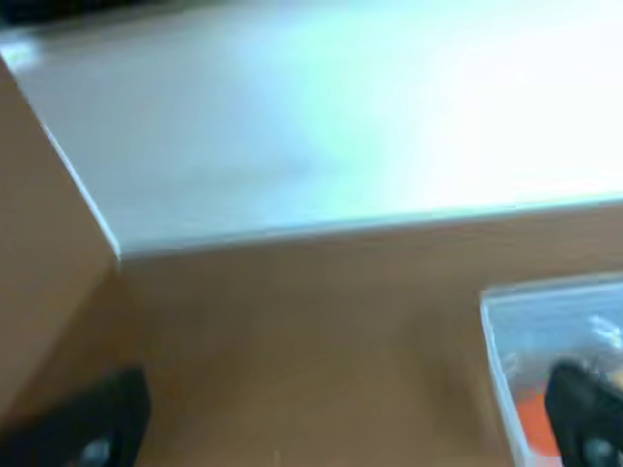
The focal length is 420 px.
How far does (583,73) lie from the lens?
0.566 m

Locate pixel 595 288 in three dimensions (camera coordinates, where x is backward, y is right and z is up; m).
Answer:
(-0.417, 0.299, -0.058)

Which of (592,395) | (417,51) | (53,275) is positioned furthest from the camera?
(53,275)

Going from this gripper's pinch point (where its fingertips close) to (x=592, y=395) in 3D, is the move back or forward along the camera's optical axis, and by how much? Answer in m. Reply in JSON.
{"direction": "back", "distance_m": 0.021}

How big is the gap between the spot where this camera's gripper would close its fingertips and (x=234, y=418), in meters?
0.460

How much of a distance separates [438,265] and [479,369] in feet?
0.607

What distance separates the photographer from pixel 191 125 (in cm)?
68.8

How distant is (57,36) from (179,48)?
174 millimetres

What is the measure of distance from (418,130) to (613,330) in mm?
381

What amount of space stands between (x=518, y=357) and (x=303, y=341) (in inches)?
10.69

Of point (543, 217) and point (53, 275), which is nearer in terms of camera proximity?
point (543, 217)

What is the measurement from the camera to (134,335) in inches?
25.70

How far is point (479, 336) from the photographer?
0.511m

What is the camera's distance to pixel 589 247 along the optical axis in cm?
58.2

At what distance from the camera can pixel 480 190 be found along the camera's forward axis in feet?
2.288

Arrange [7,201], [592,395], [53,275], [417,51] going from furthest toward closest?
1. [53,275]
2. [7,201]
3. [417,51]
4. [592,395]

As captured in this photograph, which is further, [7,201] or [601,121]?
[7,201]

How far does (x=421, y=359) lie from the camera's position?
0.507m

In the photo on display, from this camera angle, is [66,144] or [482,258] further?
[66,144]

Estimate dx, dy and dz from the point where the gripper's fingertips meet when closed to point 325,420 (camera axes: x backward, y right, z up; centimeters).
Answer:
(-38.1, 0.9, -17.8)

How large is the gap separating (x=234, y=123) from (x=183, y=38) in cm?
13.7

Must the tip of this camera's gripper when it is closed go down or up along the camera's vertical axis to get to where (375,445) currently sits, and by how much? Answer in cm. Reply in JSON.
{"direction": "down", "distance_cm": 19.1}

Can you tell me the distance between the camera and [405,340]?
0.534 m

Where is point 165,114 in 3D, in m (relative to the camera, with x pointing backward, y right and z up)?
(-0.681, -0.227, 0.186)

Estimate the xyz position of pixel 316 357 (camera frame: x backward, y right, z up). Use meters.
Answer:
(-0.545, 0.007, -0.160)

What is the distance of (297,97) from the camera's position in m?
0.640

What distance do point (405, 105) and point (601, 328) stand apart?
39.8cm
